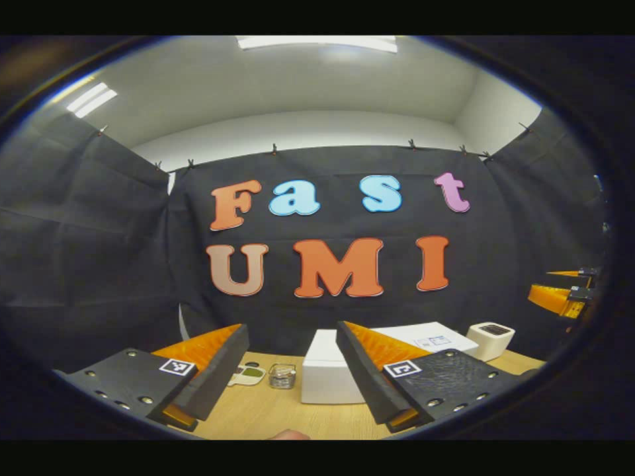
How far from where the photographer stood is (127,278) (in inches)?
25.99

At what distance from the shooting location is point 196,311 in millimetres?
912

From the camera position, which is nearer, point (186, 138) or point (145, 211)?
point (145, 211)

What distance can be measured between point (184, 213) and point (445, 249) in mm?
1373

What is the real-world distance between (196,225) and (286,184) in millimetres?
546

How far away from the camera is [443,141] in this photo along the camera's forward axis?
1.57 m

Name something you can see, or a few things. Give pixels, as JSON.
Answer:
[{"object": "small clear glass jar", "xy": [282, 375]}, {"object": "flat pale tray", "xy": [247, 375]}, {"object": "counter", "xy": [260, 413]}, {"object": "small white toaster", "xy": [490, 338]}]

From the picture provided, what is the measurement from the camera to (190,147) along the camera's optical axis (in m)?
1.48

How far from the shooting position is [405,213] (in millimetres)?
923

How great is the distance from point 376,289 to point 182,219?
3.617 feet

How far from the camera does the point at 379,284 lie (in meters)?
0.87

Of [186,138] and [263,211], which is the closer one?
[263,211]

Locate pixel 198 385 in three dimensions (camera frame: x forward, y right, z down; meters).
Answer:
(0.053, -0.044, 0.067)

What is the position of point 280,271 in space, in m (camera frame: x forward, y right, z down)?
(0.904, -0.159, 0.167)

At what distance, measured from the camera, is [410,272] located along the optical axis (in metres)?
0.87

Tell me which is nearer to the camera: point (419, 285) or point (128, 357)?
point (128, 357)

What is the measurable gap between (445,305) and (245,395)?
2.942 feet

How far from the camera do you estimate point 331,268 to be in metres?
0.89
